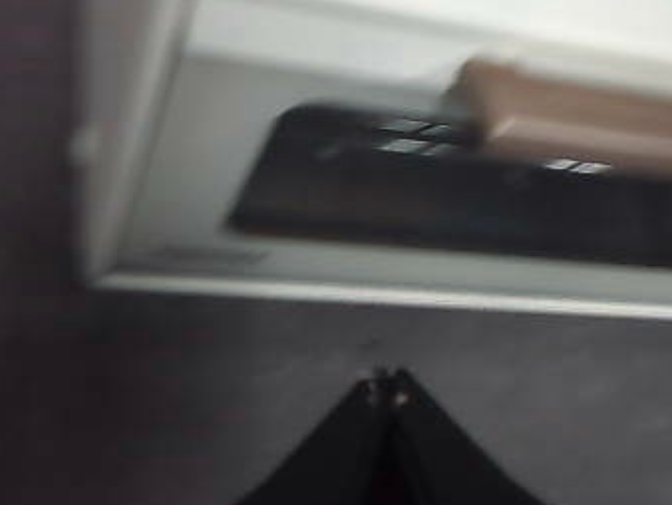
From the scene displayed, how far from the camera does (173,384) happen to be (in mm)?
376

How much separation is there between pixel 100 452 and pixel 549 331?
8.82 inches

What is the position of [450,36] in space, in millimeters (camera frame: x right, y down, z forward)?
(30, -57, 236)

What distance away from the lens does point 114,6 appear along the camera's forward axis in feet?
0.98

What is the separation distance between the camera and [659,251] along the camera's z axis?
39.7cm

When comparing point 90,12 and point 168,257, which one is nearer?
point 168,257

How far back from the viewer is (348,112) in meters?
0.27

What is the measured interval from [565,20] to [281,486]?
188 millimetres

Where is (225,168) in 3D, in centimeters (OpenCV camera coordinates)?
(-3.6, -2.8, 29.6)

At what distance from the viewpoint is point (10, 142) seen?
40.1 centimetres

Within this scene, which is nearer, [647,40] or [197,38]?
[197,38]

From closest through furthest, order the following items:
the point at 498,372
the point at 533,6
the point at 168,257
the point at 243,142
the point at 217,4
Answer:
the point at 217,4 → the point at 533,6 → the point at 243,142 → the point at 168,257 → the point at 498,372

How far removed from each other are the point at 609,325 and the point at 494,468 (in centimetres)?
39.2

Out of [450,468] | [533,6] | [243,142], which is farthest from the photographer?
[243,142]

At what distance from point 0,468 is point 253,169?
14.8 centimetres

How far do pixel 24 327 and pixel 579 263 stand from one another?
23.3 cm

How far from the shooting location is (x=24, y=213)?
15.29 inches

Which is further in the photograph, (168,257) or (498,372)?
(498,372)

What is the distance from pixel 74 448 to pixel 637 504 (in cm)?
25.5

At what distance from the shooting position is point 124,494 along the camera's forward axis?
0.35 meters

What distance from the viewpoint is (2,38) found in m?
0.42

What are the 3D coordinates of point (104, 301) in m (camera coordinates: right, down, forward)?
(-0.096, 0.020, 0.383)

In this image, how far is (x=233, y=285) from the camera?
0.37 m
